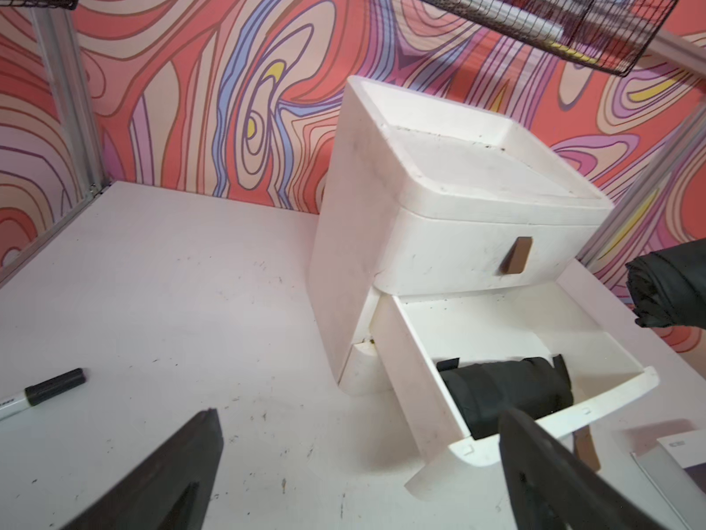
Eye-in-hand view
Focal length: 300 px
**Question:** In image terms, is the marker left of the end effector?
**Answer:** Yes.

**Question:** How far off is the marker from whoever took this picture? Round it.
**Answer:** Depth: 0.26 m.

